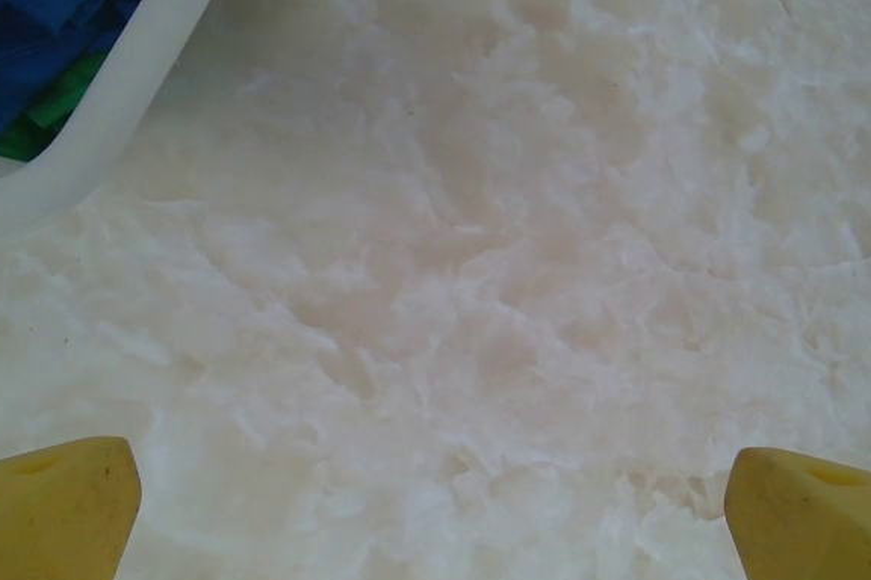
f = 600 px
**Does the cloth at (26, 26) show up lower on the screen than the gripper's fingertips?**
No.

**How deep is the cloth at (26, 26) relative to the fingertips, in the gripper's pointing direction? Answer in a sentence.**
The forward distance from the fingertips along the gripper's pointing direction to the cloth at (26, 26) is 13.3 cm.

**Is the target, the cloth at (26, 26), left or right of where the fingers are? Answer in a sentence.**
For alignment with the cloth at (26, 26), the direction of travel is left.

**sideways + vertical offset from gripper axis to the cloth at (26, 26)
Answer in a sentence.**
Move the gripper 13.1 cm to the left and 5.6 cm up.

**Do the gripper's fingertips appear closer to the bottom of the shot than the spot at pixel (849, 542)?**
No.

